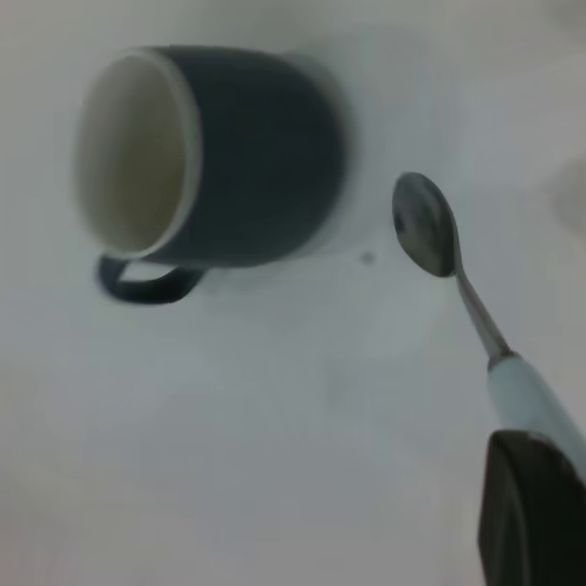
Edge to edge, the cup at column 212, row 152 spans 10.9 cm.
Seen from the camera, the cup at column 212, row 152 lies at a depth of 29.2 cm.
